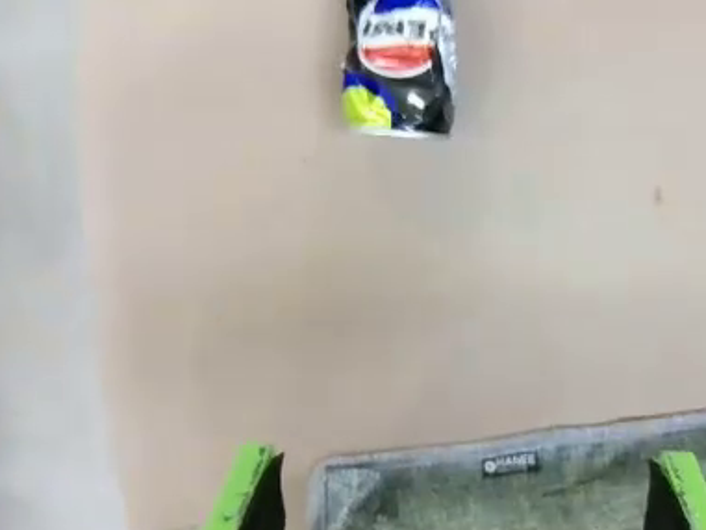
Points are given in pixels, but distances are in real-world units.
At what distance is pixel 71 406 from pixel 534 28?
3.067 feet

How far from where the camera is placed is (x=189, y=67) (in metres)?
0.345

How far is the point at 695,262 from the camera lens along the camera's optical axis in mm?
342

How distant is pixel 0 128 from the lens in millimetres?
951

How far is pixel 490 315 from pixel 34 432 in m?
0.928

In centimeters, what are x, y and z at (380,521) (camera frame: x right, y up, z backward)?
(1.2, -12.8, -32.0)

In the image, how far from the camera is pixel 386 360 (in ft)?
1.182

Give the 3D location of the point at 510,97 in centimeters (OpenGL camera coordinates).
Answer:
(8.1, 8.8, -33.7)

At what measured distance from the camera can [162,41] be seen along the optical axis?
34.4 centimetres

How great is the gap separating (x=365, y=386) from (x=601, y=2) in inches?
9.67

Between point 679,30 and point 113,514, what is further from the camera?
point 113,514

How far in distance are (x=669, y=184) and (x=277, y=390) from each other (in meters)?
0.245

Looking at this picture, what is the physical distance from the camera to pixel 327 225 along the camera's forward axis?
35.2 centimetres

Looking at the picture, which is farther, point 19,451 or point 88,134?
point 19,451

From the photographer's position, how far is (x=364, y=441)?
14.50 inches

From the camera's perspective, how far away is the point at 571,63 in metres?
0.332

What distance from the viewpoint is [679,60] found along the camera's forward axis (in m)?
0.327

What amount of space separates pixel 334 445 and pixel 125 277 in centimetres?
15.1

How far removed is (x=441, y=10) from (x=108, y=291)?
0.762ft

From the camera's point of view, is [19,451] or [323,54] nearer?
[323,54]

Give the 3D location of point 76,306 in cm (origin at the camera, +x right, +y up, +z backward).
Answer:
(-42.8, -6.0, -98.2)
